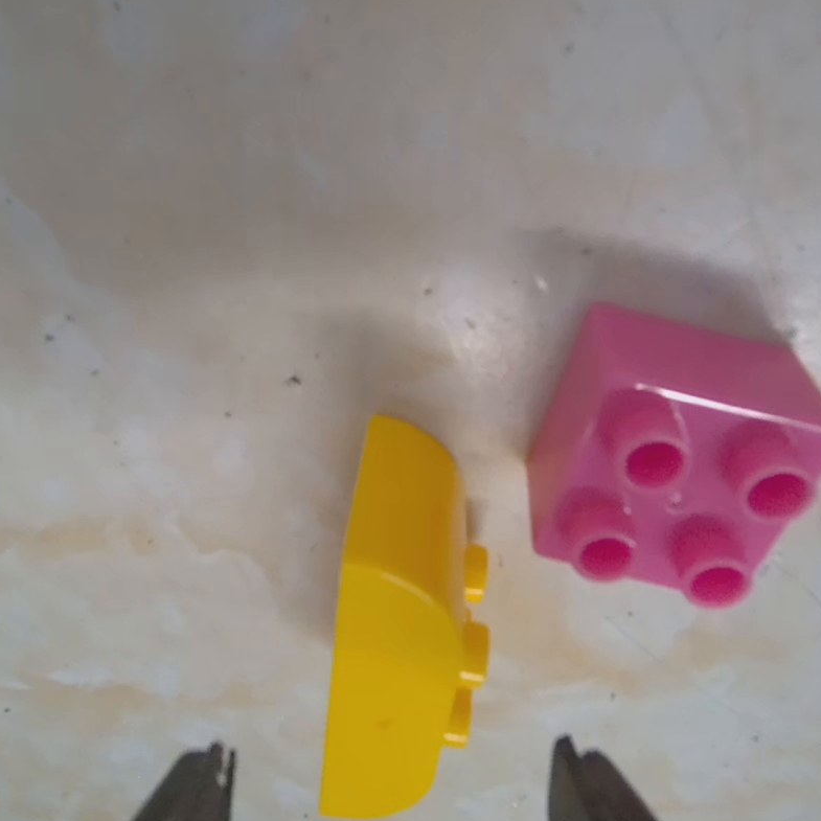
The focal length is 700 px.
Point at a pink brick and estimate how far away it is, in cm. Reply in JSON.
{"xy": [692, 436], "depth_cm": 9.0}
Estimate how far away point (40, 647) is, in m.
0.16
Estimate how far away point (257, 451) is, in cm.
12.1
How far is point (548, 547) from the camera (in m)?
0.10
